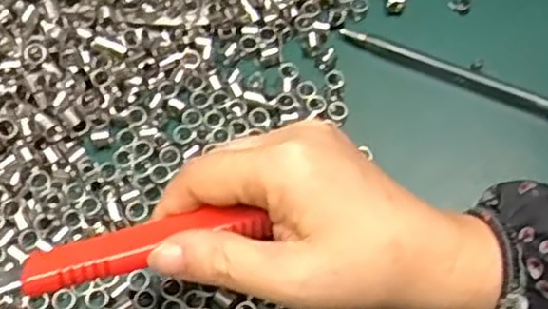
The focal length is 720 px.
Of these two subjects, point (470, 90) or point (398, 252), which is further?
point (470, 90)

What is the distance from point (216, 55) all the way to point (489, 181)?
0.517 ft

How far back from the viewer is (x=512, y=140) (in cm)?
37.3

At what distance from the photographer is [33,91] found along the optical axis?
35.6 centimetres

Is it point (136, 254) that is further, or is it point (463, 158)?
point (463, 158)

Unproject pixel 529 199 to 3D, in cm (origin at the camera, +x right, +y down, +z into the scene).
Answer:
(10.2, 1.8, 27.9)

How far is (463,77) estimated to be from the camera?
38.2cm

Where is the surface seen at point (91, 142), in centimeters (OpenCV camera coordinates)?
(-9.0, -0.6, 36.1)

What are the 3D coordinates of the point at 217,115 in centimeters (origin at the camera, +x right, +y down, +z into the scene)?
(-2.8, -1.9, 36.5)

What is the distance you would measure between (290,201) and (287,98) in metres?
0.130

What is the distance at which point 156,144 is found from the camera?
14.09 inches

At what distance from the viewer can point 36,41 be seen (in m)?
0.362

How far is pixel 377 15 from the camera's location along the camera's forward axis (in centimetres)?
40.1

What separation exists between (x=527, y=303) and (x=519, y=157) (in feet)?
0.429

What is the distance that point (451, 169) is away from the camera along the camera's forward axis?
368 mm

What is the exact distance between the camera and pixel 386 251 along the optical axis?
0.249 metres

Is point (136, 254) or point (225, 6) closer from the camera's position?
point (136, 254)

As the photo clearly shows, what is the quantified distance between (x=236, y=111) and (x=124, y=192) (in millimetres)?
69

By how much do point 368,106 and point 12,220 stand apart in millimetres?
186

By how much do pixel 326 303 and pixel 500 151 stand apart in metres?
0.170

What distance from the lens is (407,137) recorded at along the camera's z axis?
37.9 cm
